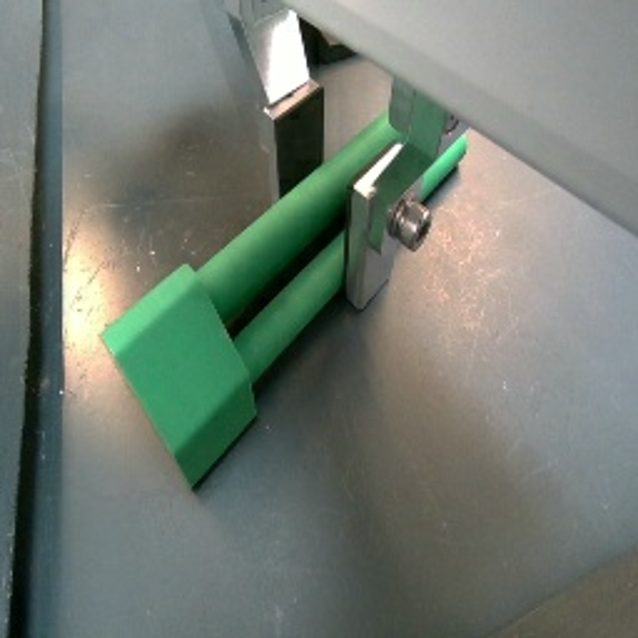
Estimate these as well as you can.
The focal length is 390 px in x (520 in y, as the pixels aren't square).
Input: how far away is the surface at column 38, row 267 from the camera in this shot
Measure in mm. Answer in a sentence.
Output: From the lens, the surface at column 38, row 267 is about 151 millimeters away.
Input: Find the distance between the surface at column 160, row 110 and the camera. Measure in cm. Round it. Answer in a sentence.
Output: The distance between the lens and the surface at column 160, row 110 is 20 centimeters.
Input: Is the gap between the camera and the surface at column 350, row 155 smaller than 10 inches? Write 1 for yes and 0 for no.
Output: 1
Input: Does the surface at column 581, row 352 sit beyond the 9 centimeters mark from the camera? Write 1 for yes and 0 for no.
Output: 1
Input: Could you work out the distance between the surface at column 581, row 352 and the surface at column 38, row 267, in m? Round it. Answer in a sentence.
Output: distance from the surface at column 581, row 352 to the surface at column 38, row 267 is roughly 0.20 meters
